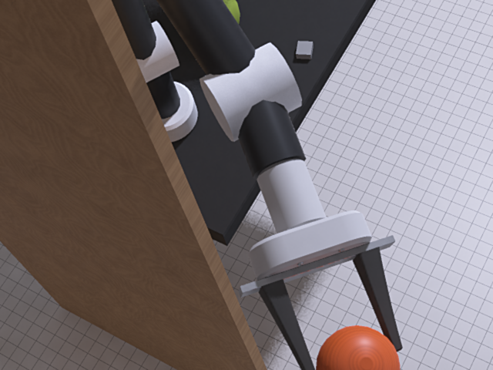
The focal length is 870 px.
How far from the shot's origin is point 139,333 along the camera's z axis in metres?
1.68

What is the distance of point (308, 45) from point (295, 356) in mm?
596

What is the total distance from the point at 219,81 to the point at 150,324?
2.987ft

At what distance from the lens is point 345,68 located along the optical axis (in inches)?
83.43

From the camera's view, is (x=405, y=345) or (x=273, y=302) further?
(x=405, y=345)

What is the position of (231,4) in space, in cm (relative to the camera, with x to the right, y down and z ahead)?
(-2.0, -23.9, 114.9)

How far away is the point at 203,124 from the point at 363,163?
909mm

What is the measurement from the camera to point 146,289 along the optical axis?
1.31 m

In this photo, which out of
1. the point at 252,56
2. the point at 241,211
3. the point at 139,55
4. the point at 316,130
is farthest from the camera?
the point at 316,130

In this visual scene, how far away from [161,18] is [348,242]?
66.8 centimetres

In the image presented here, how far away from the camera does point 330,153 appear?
2.01 metres

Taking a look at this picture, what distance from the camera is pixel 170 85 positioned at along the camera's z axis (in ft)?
3.51

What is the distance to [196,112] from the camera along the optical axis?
113.8 centimetres

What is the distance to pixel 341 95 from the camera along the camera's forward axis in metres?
2.08

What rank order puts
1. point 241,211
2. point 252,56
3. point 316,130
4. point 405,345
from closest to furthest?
point 252,56
point 241,211
point 405,345
point 316,130

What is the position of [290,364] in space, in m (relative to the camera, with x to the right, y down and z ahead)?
(0.090, 0.369, 1.788)

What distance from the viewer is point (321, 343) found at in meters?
1.80

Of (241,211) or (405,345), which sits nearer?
(241,211)

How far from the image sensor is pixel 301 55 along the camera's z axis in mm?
1159

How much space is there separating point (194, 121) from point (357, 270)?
19.28 inches

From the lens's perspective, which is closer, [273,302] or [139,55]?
[273,302]

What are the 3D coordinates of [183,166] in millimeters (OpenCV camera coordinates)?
(-80, -24, 1112)

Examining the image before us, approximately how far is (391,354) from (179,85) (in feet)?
1.92
